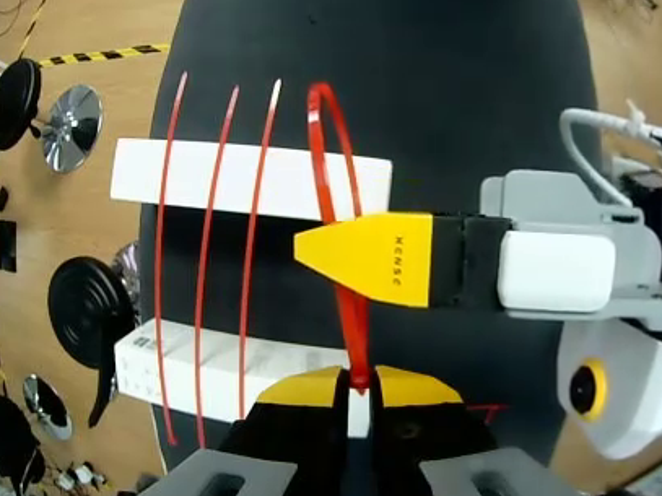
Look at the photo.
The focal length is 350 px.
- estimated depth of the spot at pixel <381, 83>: 40.8 centimetres
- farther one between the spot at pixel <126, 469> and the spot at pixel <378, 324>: The spot at pixel <126, 469>
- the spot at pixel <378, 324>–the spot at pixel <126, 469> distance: 169.2 centimetres
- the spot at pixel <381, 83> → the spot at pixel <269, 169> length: 21.4 centimetres
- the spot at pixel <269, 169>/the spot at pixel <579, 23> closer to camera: The spot at pixel <269, 169>
